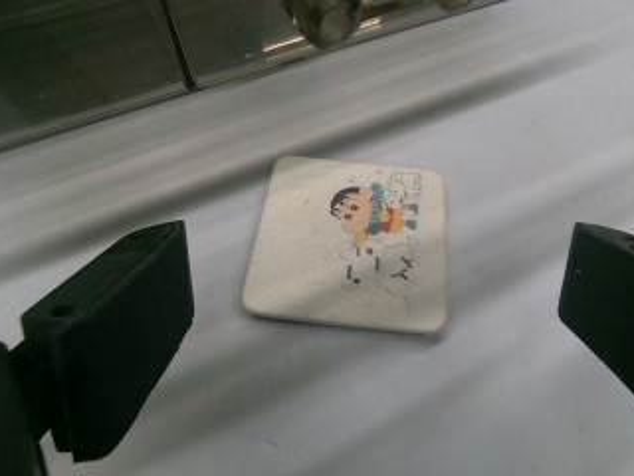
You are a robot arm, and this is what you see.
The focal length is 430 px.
i need the depth for the little picture card located at (x=347, y=242)
Roughly is fine. Answer in a sentence. -> The little picture card located at (x=347, y=242) has a depth from the camera of 0.13 m.
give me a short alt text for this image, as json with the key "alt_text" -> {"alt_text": "a square cartoon-printed tile on a white surface between two black gripper jaws"}
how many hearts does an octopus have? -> an octopus has three hearts.
Which has the larger distance to the camera, point (x=2, y=288) or point (x=411, y=405)? Answer in a sentence. -> Seen from the camera, of point (x=2, y=288) and point (x=411, y=405) the further one is point (x=2, y=288).
Which object has the greater depth, point (x=254, y=419) or point (x=26, y=189)? Answer in a sentence. -> Of the pair point (x=254, y=419) and point (x=26, y=189), the one farther out is point (x=26, y=189).
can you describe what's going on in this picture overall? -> a pale square coaster-like piece with a cartoon printed on it lies on a white surface, with a black gripper jaw on either side. soft shadows stripe the surface, and there's a dark, glassy-looking panel along the top with something round and shiny by it.
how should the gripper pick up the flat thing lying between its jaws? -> close the jaws gently on two opposite edges, keeping low to the surface since it's thin.
